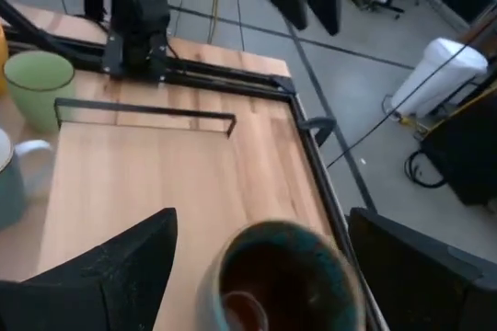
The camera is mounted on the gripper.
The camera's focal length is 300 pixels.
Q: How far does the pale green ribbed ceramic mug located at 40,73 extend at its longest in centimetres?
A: 11.8 cm
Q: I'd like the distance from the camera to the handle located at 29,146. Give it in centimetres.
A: 35.1 cm
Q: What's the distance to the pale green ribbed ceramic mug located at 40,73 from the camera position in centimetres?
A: 44.5 cm
